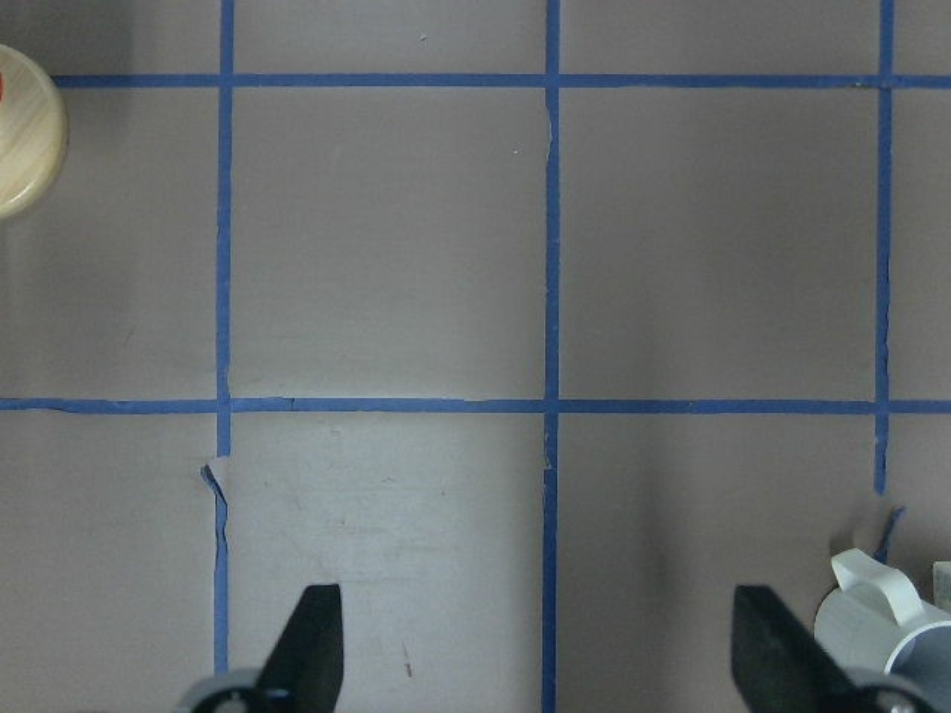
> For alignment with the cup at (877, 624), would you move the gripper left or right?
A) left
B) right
B
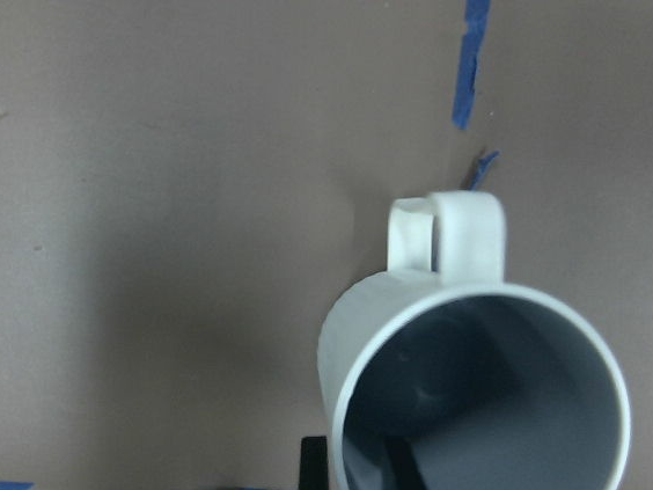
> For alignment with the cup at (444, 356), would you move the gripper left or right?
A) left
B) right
B
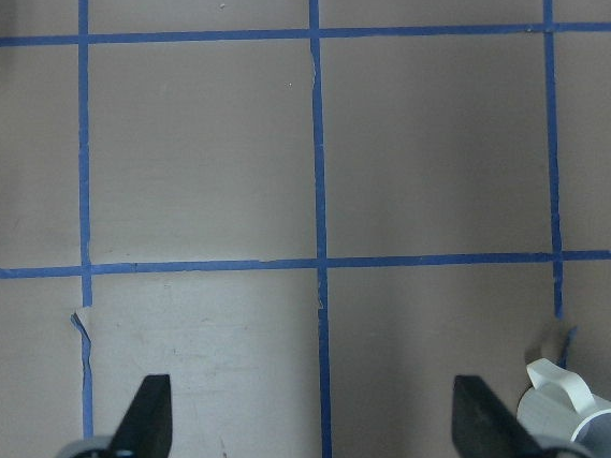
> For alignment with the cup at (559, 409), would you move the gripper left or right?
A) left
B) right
B
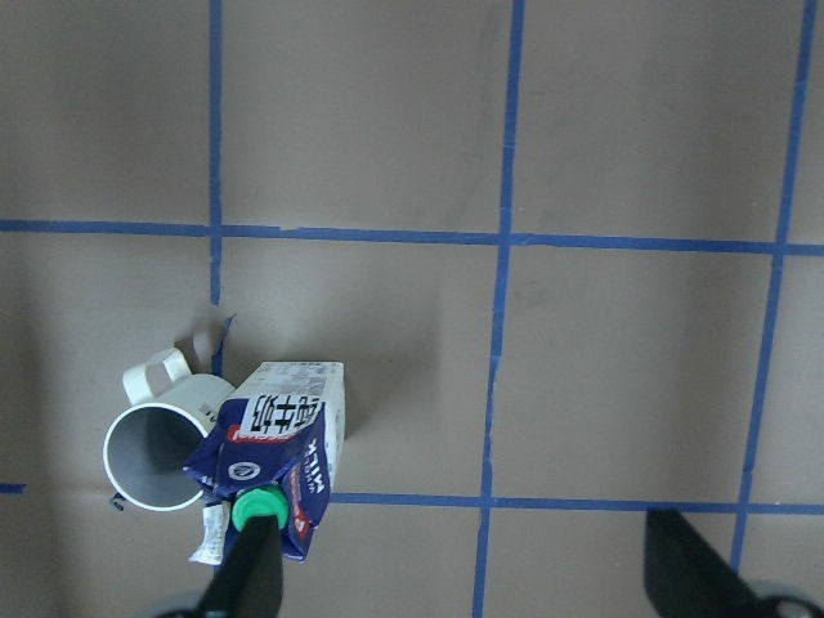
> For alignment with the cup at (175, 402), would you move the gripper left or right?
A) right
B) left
B
